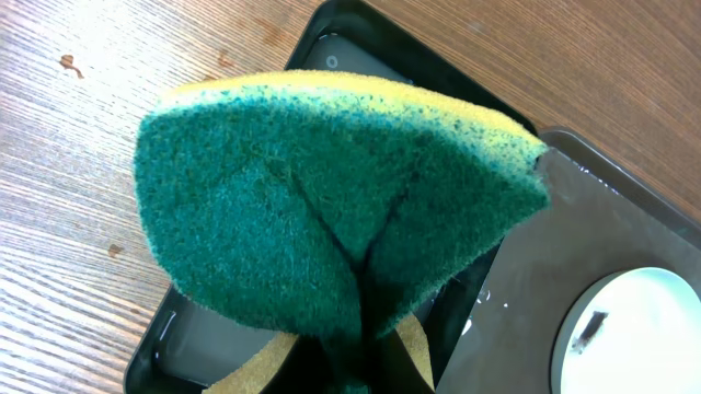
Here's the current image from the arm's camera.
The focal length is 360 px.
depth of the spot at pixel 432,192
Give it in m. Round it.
About 0.06 meters
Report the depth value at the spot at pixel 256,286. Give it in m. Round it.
About 0.07 meters
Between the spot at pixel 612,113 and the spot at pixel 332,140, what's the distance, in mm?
About 374 millimeters
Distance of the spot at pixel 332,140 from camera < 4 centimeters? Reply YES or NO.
NO
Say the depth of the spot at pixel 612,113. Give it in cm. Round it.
About 33 centimeters
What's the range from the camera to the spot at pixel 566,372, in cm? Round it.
About 32 centimeters
